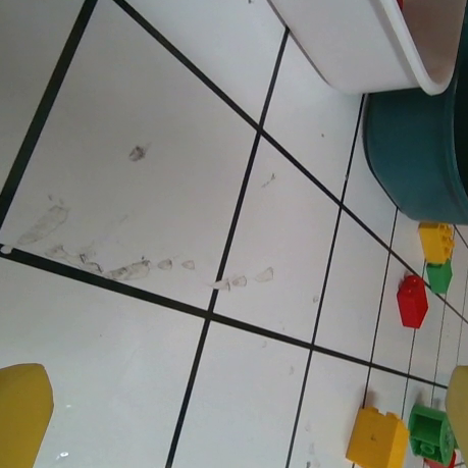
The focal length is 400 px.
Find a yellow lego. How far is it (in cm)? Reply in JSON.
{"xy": [377, 442], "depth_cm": 29.8}
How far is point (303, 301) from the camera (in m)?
0.25
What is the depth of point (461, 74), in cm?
42.6
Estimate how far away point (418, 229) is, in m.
0.41
